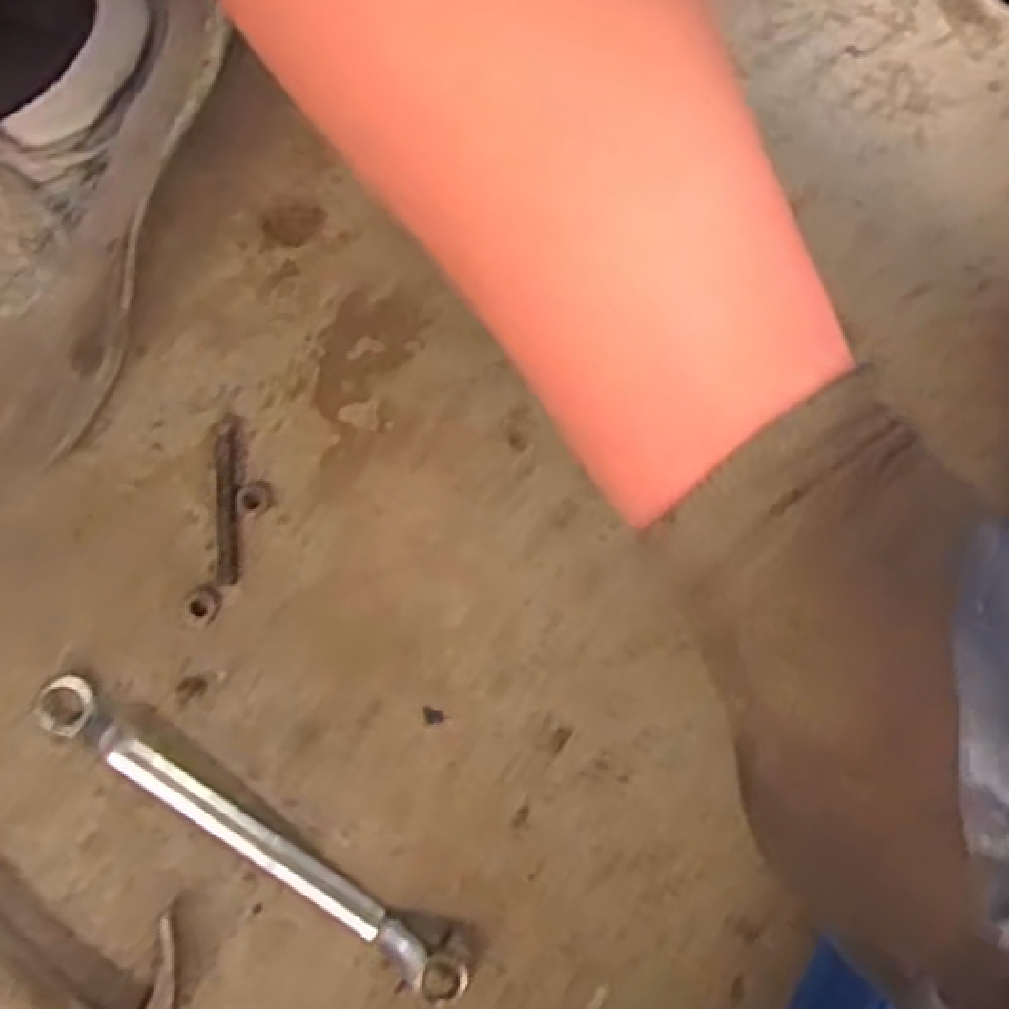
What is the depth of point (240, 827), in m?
0.573
